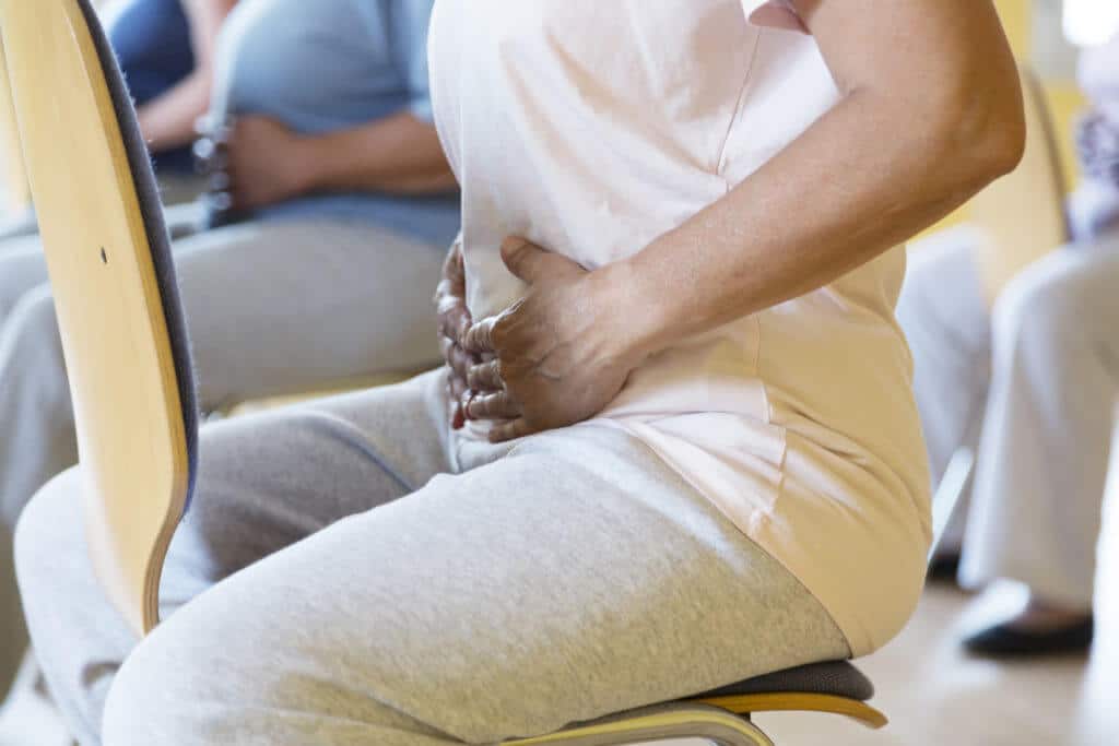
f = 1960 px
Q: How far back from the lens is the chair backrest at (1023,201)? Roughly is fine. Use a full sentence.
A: From the look of it, the chair backrest at (1023,201) is 9 feet from the camera.
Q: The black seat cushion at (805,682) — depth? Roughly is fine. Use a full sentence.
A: From the viewpoint of this photo, the black seat cushion at (805,682) is 5 feet away.
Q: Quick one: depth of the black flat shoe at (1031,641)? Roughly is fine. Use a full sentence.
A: Measured from the camera, the black flat shoe at (1031,641) is 8 feet away.
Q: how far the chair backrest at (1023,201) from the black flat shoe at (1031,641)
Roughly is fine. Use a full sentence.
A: The direct distance between the chair backrest at (1023,201) and the black flat shoe at (1031,641) works out to 2 feet.
